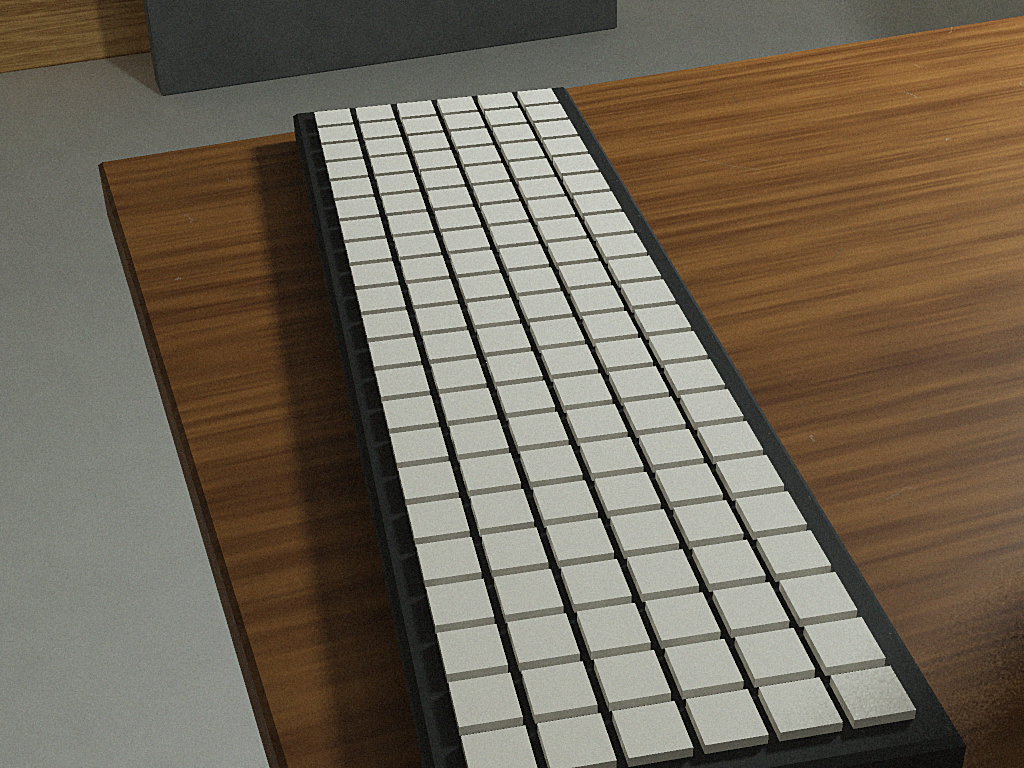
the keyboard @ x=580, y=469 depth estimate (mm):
468
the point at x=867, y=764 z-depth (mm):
372
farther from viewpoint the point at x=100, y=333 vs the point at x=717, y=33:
point at x=717, y=33
